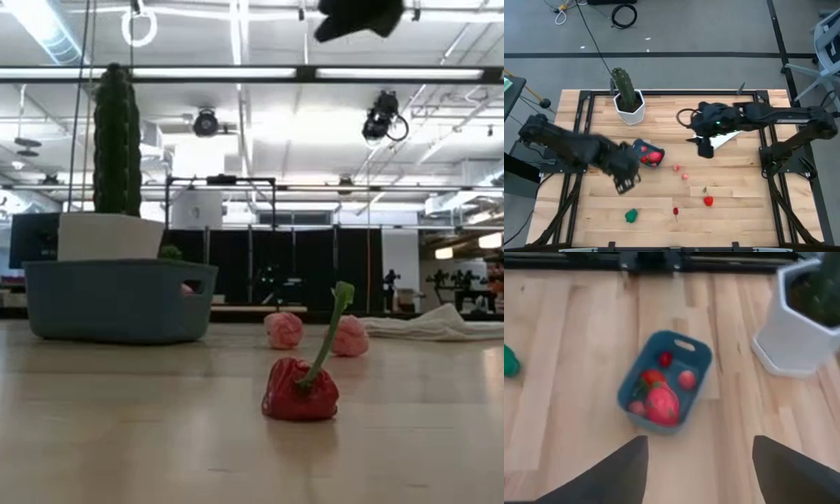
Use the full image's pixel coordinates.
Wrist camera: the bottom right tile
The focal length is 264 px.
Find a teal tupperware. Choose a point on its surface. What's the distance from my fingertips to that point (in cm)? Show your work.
Where the fingertips would meet: pixel (705, 443), depth ≈ 10.9 cm
Teal tupperware: pixel (693, 356), depth ≈ 43.6 cm
Forward = object depth − fingertip depth = 43.6 − 10.9 = 32.7 cm
Right of the fingertips ≈ 1.2 cm
Down from the fingertips ≈ -9.0 cm
Distance = √(forward² + right² + down²) = √(32.7² + 1.2² + (-9.0)²) = 33.9 cm
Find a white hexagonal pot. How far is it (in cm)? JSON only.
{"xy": [819, 321], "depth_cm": 36.7}
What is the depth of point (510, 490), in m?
0.35
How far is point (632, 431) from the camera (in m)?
0.40
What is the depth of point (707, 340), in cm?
48.9
